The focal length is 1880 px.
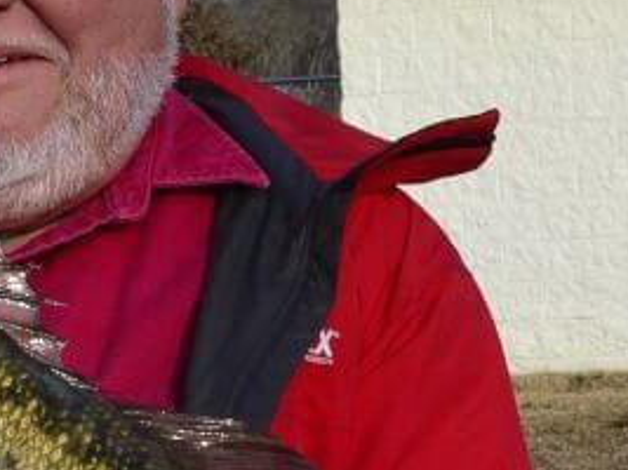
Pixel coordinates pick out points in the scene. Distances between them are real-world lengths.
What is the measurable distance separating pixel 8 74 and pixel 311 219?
556 millimetres

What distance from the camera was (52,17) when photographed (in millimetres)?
3077

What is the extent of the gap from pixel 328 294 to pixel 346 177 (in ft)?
0.69

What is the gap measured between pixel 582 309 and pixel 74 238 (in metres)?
11.2

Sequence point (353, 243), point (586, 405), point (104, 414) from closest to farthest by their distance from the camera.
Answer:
point (104, 414)
point (353, 243)
point (586, 405)

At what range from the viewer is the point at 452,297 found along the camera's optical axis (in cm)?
299

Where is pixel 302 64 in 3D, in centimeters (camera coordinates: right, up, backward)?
(-26, 363, -4038)

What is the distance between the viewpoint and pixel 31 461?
2.39 metres

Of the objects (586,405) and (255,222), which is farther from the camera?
(586,405)

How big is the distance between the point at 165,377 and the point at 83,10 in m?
0.65

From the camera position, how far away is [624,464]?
1049 cm

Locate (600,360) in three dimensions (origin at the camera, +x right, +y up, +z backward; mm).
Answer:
(2084, -921, -13943)

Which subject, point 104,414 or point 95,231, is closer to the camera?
point 104,414

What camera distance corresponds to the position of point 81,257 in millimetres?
3038

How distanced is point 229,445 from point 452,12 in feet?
37.8

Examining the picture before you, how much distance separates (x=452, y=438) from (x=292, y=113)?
758mm

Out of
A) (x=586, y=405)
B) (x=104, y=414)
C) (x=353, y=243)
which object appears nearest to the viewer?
(x=104, y=414)

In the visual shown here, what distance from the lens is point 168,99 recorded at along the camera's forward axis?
10.9 ft

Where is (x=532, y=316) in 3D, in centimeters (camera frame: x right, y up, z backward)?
(160, -60, -1401)

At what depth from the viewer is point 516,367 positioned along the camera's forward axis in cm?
1408

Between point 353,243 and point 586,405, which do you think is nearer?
point 353,243

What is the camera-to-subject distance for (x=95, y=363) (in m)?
2.88

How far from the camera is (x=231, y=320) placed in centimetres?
283
